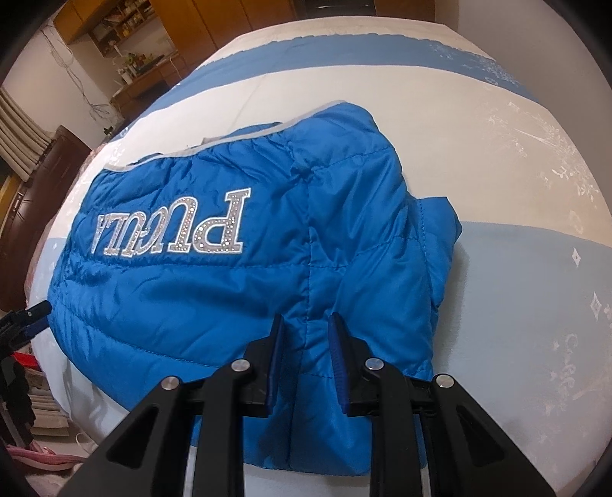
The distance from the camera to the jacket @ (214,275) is 0.142 m.
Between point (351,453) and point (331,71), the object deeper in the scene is point (331,71).
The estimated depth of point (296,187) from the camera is 0.156 m.
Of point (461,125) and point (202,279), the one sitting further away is point (461,125).
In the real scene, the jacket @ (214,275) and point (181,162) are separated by 0.146 m, point to point.
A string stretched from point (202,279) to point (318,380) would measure 0.094 m.
